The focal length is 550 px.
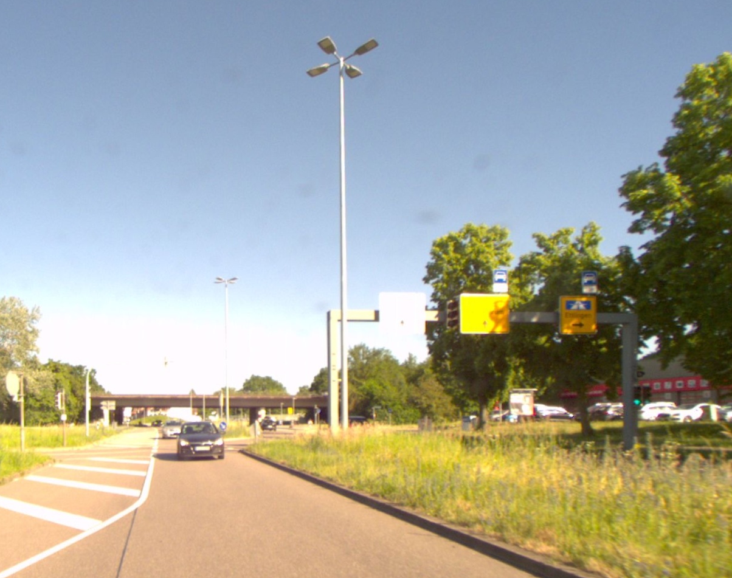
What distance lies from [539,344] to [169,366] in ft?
76.8

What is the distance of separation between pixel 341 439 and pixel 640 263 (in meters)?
20.1

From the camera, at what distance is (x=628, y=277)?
3134 cm

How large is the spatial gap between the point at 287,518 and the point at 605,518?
163 inches

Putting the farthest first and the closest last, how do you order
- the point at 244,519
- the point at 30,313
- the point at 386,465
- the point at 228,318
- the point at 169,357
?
the point at 30,313 → the point at 228,318 → the point at 169,357 → the point at 386,465 → the point at 244,519

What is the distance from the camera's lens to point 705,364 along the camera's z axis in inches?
1476

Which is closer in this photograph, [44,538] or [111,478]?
[44,538]

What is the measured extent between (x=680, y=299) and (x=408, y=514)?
26112 mm

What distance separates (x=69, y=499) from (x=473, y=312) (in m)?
19.2

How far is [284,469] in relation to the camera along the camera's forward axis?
49.0 ft

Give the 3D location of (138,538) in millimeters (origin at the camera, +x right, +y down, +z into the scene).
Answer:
(-3049, 3321, 6648)

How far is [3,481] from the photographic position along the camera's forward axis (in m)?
11.5

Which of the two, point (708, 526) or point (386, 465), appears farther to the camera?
point (386, 465)

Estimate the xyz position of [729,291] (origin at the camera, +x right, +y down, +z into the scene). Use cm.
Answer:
(1299, 60, 2649)

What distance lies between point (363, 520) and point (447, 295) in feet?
139

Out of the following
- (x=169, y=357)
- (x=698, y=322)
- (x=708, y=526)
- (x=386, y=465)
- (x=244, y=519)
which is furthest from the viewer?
(x=169, y=357)

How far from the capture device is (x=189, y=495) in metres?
10.7

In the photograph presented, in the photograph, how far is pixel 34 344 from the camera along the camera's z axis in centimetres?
5591

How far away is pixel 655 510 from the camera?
267 inches

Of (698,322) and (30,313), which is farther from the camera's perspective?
(30,313)

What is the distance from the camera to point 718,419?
1590 inches

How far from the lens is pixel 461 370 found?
1784 inches

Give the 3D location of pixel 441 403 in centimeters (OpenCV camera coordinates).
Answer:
(817, 1344, 6891)
